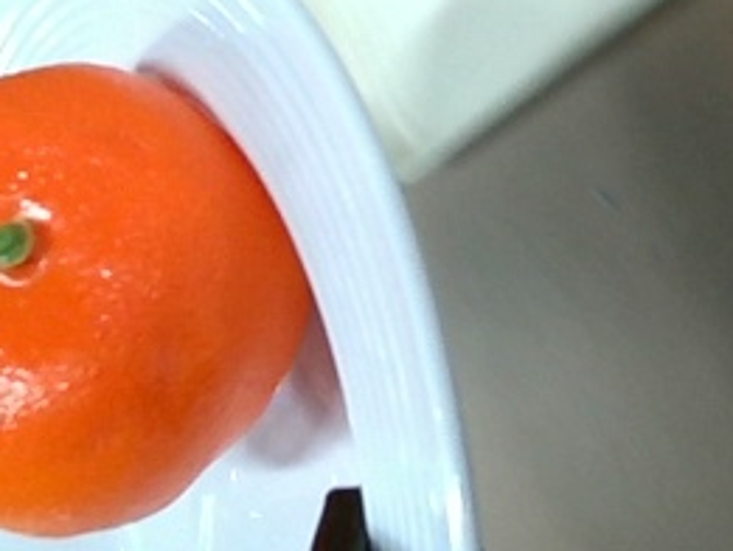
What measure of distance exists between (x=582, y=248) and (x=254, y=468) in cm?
14.9

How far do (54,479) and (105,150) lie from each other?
4.8 centimetres

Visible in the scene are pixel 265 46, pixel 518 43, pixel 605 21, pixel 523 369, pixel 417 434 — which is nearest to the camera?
pixel 417 434

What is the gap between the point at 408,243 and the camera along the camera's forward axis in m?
0.128

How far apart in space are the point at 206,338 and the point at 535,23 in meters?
0.167

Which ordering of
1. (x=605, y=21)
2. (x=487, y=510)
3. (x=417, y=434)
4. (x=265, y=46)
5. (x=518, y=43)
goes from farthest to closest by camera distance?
1. (x=487, y=510)
2. (x=518, y=43)
3. (x=605, y=21)
4. (x=265, y=46)
5. (x=417, y=434)

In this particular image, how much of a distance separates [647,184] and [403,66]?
118 millimetres

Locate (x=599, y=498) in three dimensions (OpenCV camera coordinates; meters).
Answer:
(0.081, 0.076, 0.380)

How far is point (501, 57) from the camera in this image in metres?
0.316

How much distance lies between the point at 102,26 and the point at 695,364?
185 mm

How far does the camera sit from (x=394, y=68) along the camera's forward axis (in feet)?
1.244

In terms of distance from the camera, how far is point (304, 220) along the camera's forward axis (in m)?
0.145

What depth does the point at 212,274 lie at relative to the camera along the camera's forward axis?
0.163 metres

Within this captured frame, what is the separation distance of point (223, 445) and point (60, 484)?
2.6cm

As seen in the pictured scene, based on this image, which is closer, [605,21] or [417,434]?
[417,434]

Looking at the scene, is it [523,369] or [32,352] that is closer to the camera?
[32,352]

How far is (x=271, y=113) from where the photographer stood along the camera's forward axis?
0.150 m

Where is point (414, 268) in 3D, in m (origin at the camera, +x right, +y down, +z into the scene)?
(0.006, -0.001, 0.128)

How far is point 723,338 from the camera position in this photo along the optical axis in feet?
0.928

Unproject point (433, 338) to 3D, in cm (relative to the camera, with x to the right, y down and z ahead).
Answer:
(0.8, 0.7, 12.8)

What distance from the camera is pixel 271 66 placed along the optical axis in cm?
14.9

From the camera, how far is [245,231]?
0.167 metres

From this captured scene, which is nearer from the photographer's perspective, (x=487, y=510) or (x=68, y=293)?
(x=68, y=293)
